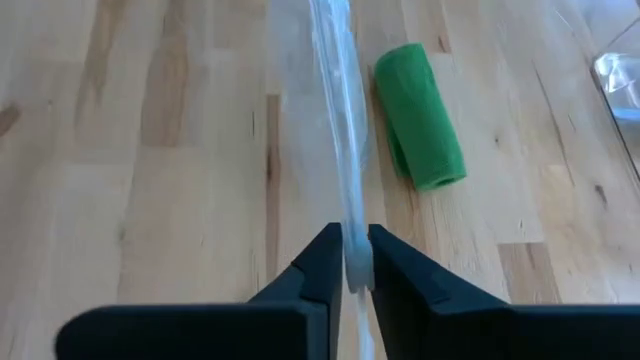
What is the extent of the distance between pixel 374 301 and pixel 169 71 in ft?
0.773

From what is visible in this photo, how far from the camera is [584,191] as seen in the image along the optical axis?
0.275 m

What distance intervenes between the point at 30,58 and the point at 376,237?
28.6cm

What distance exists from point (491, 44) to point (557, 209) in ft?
0.553

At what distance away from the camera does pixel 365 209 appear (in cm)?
23.6

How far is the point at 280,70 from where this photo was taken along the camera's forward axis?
26.4 centimetres

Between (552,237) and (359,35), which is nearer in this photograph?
(552,237)

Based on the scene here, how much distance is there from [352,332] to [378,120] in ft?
0.522

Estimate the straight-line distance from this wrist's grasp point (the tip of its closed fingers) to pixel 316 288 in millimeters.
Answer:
47

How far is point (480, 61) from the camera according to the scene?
306mm

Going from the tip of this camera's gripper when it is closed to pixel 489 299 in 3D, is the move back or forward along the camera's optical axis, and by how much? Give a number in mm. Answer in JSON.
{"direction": "back", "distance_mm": 49}

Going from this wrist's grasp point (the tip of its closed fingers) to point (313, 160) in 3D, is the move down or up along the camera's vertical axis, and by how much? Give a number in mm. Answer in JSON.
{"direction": "up", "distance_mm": 34}

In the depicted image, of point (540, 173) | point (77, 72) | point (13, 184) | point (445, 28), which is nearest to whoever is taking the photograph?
point (13, 184)

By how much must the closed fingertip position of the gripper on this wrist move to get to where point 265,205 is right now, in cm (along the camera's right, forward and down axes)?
(-5.3, 11.5, -0.2)

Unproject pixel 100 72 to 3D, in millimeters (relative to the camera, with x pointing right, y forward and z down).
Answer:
(-167, 237, -81)

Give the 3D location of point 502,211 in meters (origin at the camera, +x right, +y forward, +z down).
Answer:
(0.139, 0.254, 0.024)

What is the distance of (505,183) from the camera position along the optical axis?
26.4 centimetres

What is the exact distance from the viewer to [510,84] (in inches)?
11.88

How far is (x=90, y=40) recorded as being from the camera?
24.4 cm

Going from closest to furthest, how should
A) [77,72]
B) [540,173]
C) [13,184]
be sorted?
[13,184] < [77,72] < [540,173]

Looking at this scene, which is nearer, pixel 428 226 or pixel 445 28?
pixel 428 226

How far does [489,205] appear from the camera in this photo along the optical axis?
0.835 ft

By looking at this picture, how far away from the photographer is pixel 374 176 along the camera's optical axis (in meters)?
0.246

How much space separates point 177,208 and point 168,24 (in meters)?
0.155

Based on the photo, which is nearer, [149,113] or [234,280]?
[234,280]

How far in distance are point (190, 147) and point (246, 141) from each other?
3.9cm

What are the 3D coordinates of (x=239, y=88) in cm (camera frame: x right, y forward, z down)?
(-6.8, 25.2, -7.3)
